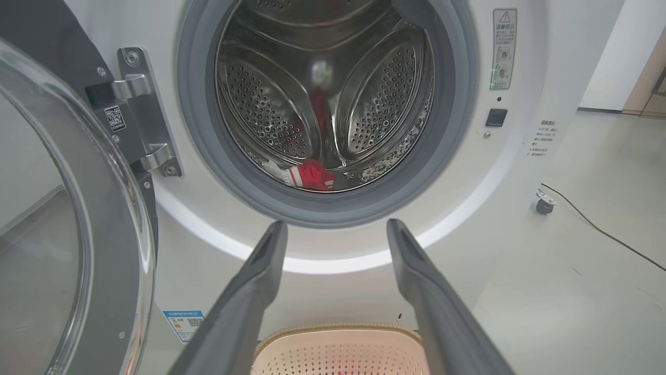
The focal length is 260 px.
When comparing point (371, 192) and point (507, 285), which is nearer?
point (371, 192)

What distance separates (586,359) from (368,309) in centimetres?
48.2

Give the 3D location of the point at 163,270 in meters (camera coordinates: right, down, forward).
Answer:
(-0.235, 0.120, 0.349)

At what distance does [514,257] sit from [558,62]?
2.184 ft

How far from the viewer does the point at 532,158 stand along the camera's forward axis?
11.83 inches

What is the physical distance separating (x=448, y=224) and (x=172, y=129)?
0.365 meters

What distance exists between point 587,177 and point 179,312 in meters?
1.714

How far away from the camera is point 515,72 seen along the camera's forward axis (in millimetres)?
263

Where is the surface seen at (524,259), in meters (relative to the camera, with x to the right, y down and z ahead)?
(0.559, 0.219, 0.722)

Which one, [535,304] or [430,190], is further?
[535,304]

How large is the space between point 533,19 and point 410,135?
0.562 feet

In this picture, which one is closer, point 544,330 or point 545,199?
point 544,330

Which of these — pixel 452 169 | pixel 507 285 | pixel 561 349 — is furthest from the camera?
pixel 507 285

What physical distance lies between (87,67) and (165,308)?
36.3 centimetres

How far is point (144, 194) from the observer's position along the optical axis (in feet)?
0.795

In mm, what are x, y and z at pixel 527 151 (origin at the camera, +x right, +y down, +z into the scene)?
(233, -39, 295)

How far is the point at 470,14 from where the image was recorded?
0.232 m

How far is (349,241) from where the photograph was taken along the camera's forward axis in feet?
1.222

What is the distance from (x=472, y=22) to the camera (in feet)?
0.771

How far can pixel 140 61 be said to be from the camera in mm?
232

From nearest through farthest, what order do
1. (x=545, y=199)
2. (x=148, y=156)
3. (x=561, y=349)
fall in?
(x=148, y=156)
(x=561, y=349)
(x=545, y=199)

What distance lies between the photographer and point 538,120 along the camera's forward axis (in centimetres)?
27.5

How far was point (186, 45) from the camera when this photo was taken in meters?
0.233
